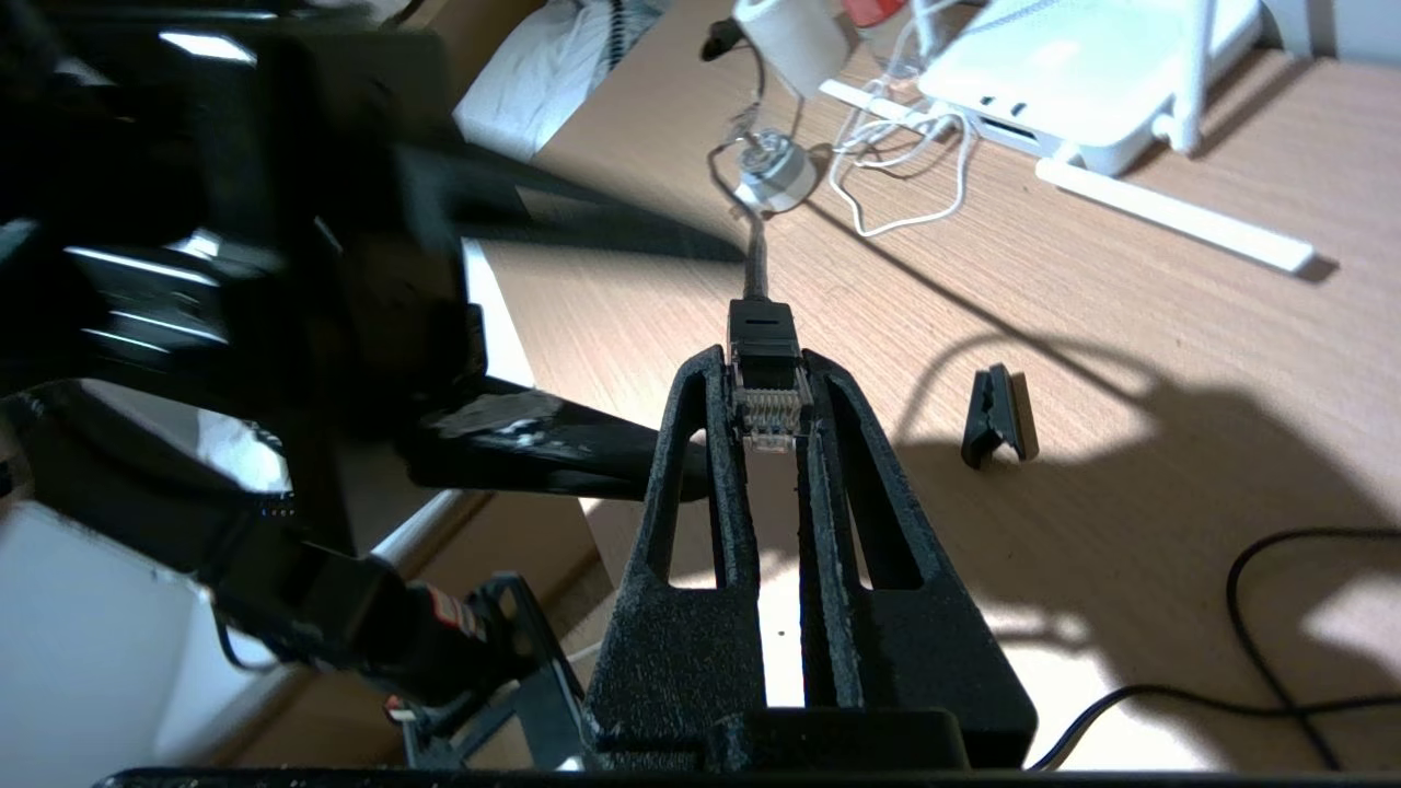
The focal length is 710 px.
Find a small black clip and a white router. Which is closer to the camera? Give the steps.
Small black clip: at (998, 414), depth ≈ 40.4 cm
White router: at (1078, 76), depth ≈ 45.6 cm
Compare the depths: 40.4 < 45.6
Answer: small black clip
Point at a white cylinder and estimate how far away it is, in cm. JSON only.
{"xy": [794, 34], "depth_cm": 66.6}
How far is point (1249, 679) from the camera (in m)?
0.290
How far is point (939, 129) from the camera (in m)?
0.555
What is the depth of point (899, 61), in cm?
62.4
